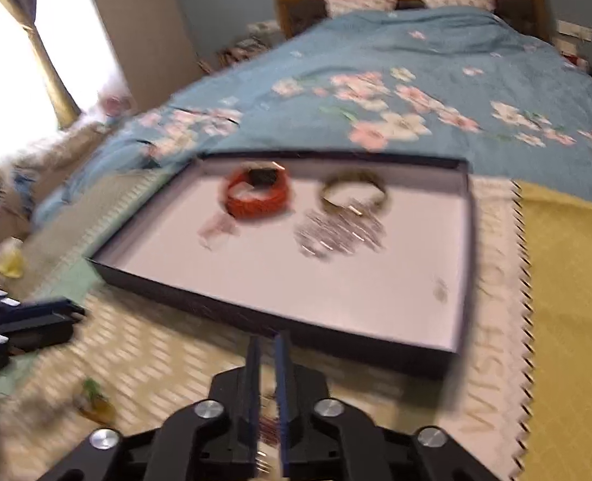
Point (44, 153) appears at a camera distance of 5.5 feet.
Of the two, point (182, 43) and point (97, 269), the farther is point (182, 43).
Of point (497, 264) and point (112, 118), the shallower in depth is point (497, 264).
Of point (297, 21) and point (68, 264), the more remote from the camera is point (297, 21).
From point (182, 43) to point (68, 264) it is 9.3 feet.
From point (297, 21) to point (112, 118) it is 5.1 feet.
